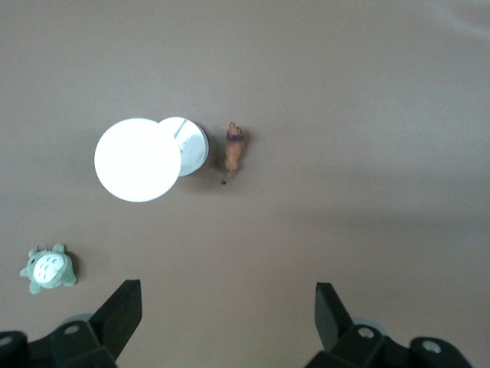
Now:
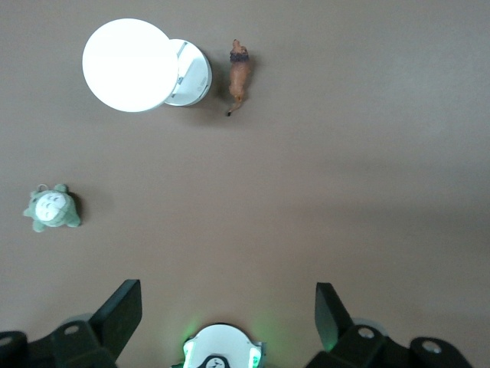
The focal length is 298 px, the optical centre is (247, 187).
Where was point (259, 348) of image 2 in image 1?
out of view
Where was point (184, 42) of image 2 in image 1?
[183, 120]
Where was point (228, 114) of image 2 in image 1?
[223, 183]
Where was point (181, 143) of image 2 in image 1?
[178, 208]
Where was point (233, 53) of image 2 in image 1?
[229, 134]
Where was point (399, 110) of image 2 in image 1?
[380, 182]
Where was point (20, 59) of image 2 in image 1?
[29, 128]
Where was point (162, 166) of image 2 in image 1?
[159, 229]
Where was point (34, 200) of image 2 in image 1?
[33, 261]
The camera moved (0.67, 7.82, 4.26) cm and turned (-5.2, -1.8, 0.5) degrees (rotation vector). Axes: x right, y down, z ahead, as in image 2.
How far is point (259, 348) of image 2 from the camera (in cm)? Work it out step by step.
Same point in image 1: out of view, so can't triangulate
Depth by eye ~ 70.9 cm
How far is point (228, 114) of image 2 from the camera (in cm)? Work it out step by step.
Same point in image 1: (223, 183)
Lens distortion: small
Without the rotation = (223, 183) rotated by (5.2, 1.8, -0.5) degrees = (232, 156)
Disparity in y = 156 - 114 = 42 px
Pixels from centre = 156 - 187 = -31 px
Depth = (focal length * move down - pixels from centre * move ahead) / disparity = (298 * 7.82 - (-31) * 4.26) / 42 = (2330.36 - (-132.06)) / 42 = 2462.42 / 42 = 58.6 cm
